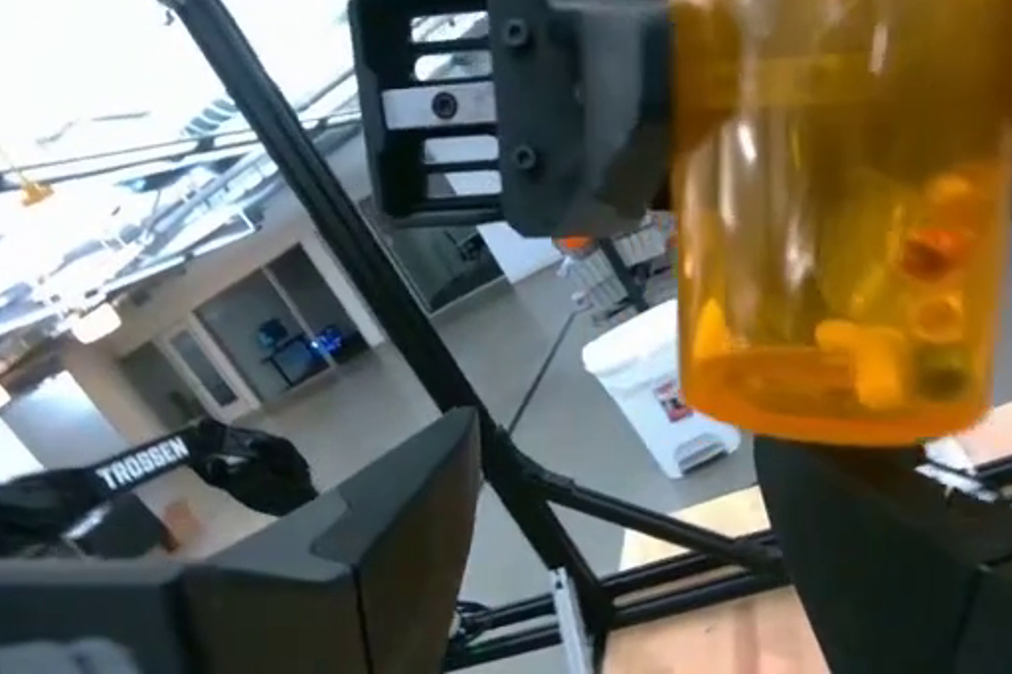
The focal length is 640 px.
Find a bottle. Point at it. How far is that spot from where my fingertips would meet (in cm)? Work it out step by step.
Where the fingertips would meet: pixel (616, 430), depth ≈ 10.9 cm
Bottle: pixel (852, 72), depth ≈ 6.3 cm
Forward = object depth - fingertip depth = 6.3 - 10.9 = -4.6 cm
Right of the fingertips ≈ 1.9 cm
Down from the fingertips ≈ -4.3 cm
Straight-line distance = sqrt(forward^2 + right^2 + down^2) = sqrt((-4.6)^2 + 1.9^2 + (-4.3)^2) = 6.6 cm
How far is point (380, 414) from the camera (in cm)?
507.4
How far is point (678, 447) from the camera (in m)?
2.545
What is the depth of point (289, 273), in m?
5.734
